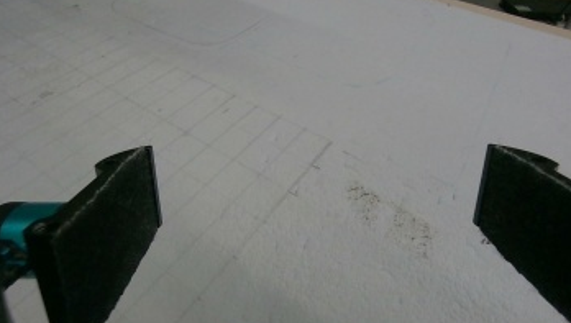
In this photo, of point (200, 240) and point (237, 104), the more distant one is point (237, 104).
Checking point (219, 271) against point (368, 71), the farther from the camera turns out to be point (368, 71).
Measured from the camera, the closer of point (77, 63) and point (532, 312) is point (532, 312).
Seen from the camera, point (138, 43) lies at a depth of 294 mm.
The straight-line distance between point (368, 71) and point (219, 271) is 193 mm.
